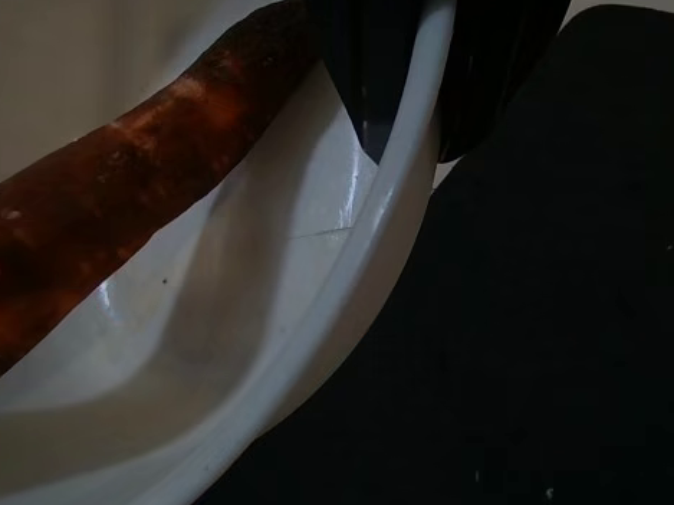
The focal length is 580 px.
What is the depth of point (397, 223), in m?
0.068
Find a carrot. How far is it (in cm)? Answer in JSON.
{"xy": [0, 271], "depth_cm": 10.0}
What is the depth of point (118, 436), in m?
0.121
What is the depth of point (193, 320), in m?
0.138
